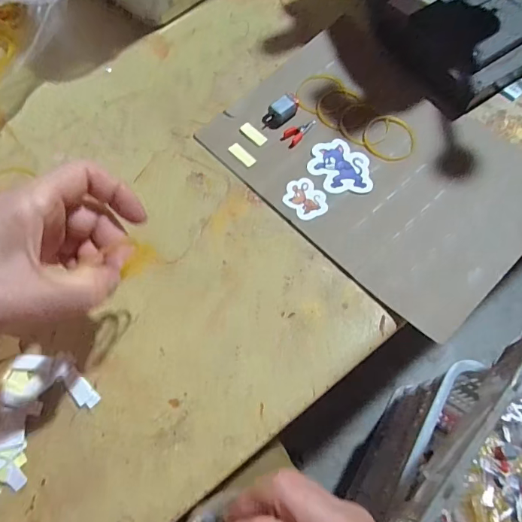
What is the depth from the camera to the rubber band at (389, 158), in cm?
40.1
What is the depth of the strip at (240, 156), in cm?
39.4
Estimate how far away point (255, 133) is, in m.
0.40
